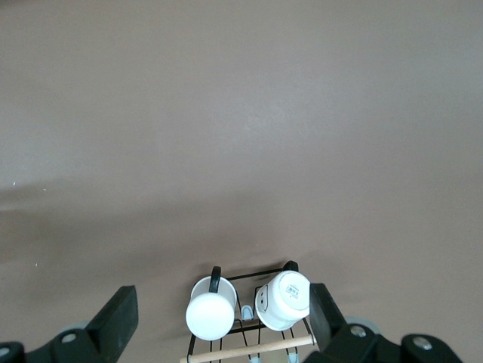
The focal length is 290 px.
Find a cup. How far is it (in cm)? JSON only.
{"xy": [210, 311], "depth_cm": 52.1}
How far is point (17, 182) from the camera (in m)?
0.624
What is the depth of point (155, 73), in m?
0.606
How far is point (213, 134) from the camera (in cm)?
62.4
